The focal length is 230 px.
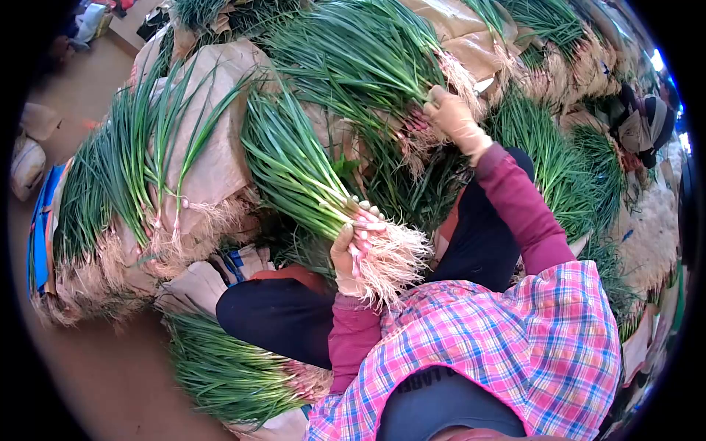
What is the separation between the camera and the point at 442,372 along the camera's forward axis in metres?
0.204

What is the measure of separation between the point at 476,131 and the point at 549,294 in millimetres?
279

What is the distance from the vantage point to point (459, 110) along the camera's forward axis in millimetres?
332

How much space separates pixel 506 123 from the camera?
0.546m

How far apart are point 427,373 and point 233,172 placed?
548 mm

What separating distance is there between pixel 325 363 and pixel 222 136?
22.28 inches

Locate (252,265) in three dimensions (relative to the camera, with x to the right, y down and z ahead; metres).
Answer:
(-0.313, 0.160, 0.642)

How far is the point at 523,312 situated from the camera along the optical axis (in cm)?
21.0

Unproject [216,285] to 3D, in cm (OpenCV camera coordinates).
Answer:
(-43.7, 23.0, 60.4)

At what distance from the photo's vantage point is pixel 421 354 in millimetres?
233

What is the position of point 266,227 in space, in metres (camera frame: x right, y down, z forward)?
(-0.260, 0.040, 0.639)

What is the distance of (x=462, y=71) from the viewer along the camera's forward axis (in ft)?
1.336

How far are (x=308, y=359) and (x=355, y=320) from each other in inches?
4.96

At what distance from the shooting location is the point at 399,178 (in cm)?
58.7

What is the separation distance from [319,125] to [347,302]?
16.77 inches

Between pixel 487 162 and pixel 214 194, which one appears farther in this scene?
pixel 214 194

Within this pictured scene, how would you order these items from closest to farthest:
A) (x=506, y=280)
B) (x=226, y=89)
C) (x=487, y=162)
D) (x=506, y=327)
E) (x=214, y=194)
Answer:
1. (x=506, y=327)
2. (x=487, y=162)
3. (x=506, y=280)
4. (x=214, y=194)
5. (x=226, y=89)

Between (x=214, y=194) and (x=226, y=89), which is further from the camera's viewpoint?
(x=226, y=89)

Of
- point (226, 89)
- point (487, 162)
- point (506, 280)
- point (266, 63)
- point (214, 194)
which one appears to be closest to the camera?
point (487, 162)

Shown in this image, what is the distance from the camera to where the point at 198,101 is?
1.488 ft

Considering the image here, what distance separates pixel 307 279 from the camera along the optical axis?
565 millimetres

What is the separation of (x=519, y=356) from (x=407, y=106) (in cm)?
54.8

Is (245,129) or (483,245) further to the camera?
(245,129)
